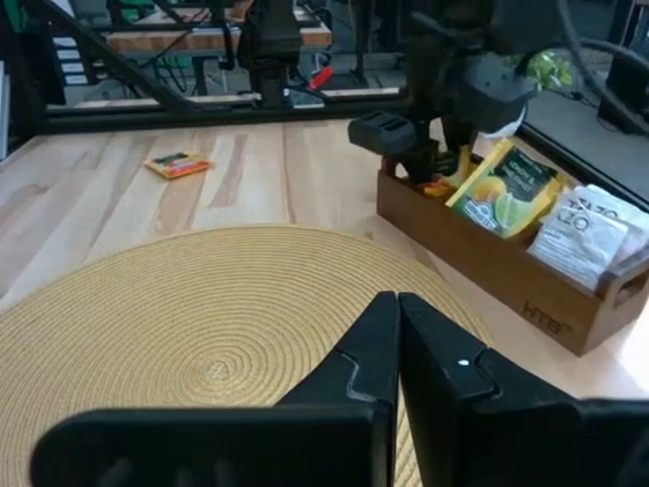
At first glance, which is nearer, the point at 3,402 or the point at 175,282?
the point at 3,402

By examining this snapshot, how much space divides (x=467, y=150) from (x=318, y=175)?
0.656ft

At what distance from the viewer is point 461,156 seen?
1.347 feet

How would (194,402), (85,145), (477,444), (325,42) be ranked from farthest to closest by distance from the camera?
(325,42)
(85,145)
(194,402)
(477,444)

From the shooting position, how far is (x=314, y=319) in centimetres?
32.5

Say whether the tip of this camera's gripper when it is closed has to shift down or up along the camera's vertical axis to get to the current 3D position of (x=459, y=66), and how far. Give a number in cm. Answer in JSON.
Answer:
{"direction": "up", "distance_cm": 16.0}

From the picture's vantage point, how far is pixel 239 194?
51.2 cm

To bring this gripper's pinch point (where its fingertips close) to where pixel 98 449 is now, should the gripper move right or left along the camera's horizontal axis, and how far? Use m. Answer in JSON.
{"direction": "left", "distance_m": 0.039}

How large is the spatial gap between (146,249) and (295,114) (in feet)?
1.33

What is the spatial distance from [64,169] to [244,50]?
0.995ft

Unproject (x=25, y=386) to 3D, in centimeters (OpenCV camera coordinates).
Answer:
(-18.6, 8.9, 28.8)

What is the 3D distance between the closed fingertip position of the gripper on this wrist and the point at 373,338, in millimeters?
32

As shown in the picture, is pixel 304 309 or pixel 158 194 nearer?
pixel 304 309

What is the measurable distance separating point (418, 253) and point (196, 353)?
20.6 cm

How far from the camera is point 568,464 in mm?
35

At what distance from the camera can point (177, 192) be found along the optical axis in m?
0.52

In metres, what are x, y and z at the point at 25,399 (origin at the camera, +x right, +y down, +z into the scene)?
(-0.180, 0.094, 0.279)

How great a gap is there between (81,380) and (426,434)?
0.28 metres

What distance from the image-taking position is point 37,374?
29.5 centimetres

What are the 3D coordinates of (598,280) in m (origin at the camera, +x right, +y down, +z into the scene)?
(0.174, 0.024, 0.263)

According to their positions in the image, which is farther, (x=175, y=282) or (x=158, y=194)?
(x=158, y=194)

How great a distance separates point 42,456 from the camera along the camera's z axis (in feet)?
0.12

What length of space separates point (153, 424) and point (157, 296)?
34.4 centimetres

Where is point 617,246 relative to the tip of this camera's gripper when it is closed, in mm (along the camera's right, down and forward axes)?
(166, -16, 155)

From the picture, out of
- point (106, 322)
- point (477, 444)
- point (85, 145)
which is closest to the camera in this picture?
point (477, 444)

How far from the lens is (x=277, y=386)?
0.907 ft

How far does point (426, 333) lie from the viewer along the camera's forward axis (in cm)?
8.0
